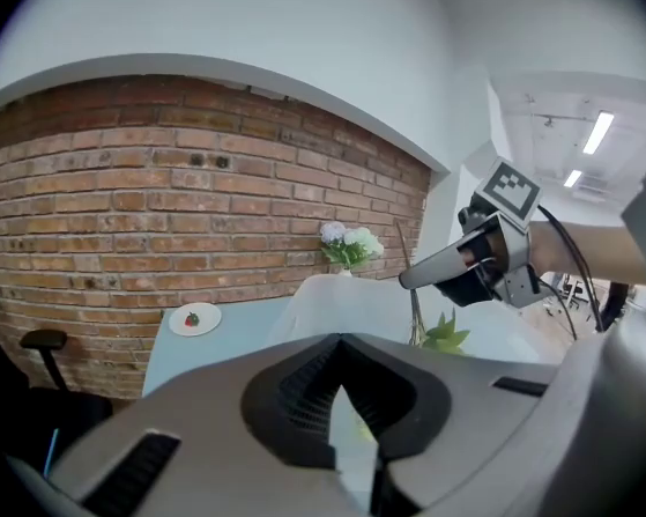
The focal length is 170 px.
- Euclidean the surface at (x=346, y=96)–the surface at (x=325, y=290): 52 cm.
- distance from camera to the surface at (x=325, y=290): 27 cm.
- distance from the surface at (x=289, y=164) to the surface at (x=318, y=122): 19 cm.
